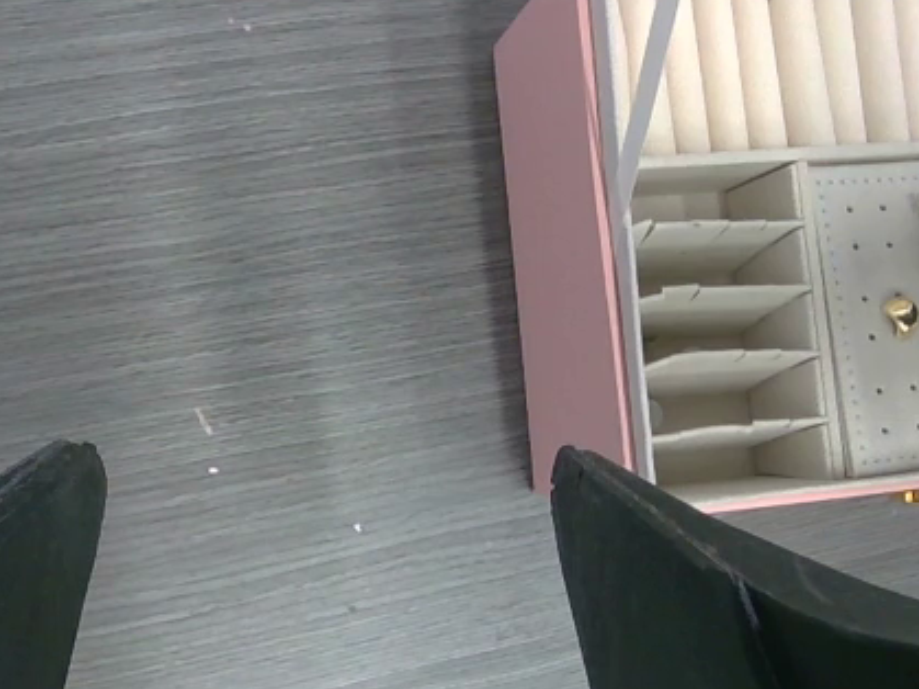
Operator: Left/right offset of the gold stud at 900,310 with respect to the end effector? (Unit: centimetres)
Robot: right 17.4 cm
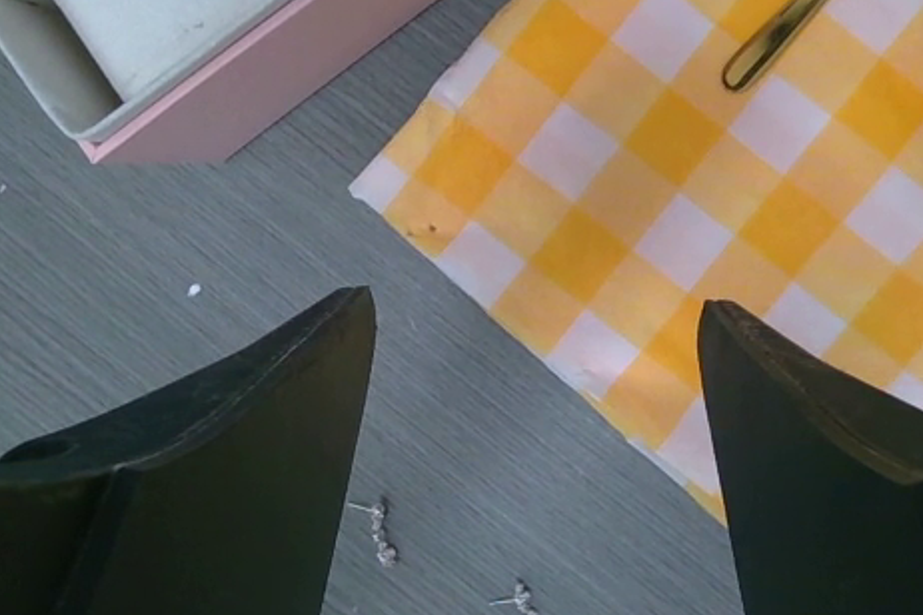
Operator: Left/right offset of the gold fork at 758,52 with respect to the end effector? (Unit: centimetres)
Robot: right 7.5 cm
